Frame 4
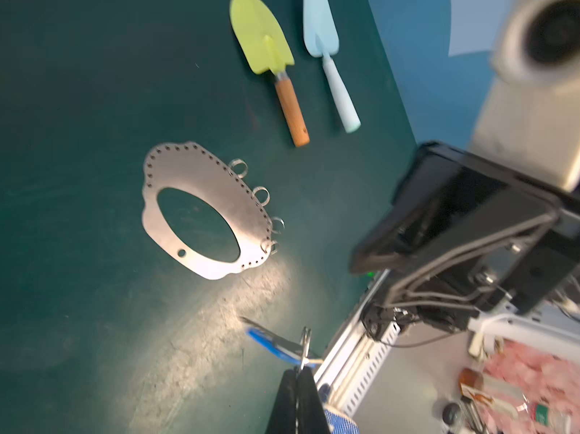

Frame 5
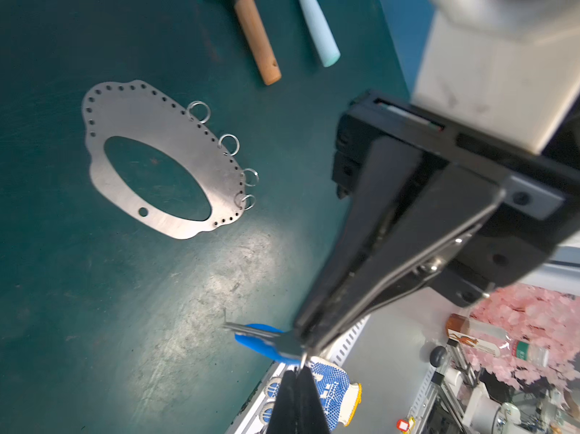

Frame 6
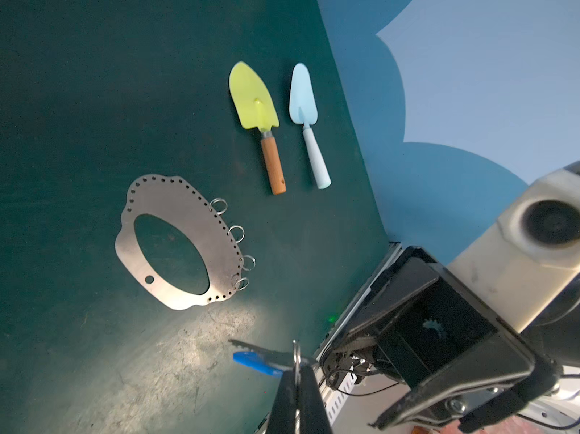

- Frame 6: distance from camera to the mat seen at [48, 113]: 24cm
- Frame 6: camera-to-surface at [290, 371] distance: 9cm
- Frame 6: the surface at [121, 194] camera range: 27cm
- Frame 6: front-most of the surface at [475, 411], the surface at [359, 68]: the surface at [475, 411]
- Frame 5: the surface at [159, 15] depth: 26cm
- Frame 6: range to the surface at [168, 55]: 32cm
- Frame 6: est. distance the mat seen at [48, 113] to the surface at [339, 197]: 44cm
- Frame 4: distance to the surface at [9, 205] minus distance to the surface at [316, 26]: -18cm
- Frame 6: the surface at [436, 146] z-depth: 53cm
